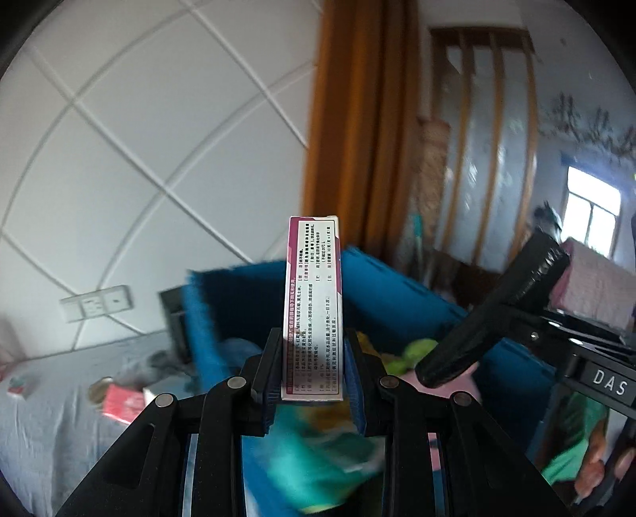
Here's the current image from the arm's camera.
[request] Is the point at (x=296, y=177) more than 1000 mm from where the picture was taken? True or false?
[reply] False
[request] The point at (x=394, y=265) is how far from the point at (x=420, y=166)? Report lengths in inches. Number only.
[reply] 18.8
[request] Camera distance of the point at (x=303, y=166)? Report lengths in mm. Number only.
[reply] 763
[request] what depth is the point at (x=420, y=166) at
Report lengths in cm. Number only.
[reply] 98.7
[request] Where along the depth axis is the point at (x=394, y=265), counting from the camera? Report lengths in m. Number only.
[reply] 1.050
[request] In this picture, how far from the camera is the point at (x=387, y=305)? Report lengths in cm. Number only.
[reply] 50.2
